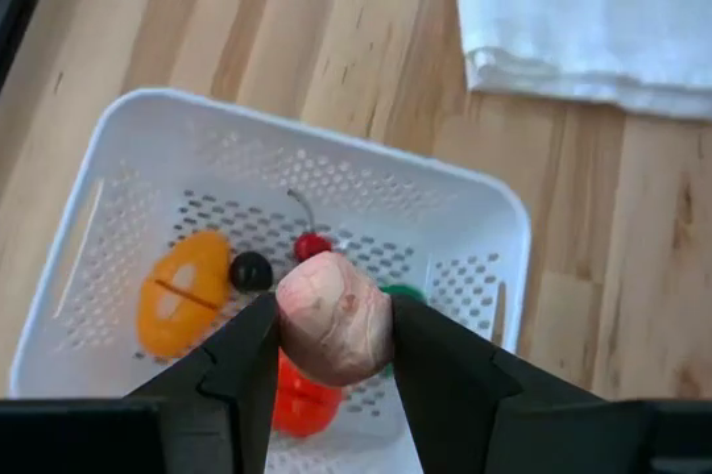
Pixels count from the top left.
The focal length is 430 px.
If this photo were printed on clear film and viewed from the front, would the tupperware @ 477,237 be on the left or right of the pink peach @ 331,316?
right
Sliding the pink peach @ 331,316 away from the tupperware @ 477,237? Push it right or left, as the camera sees it?
left
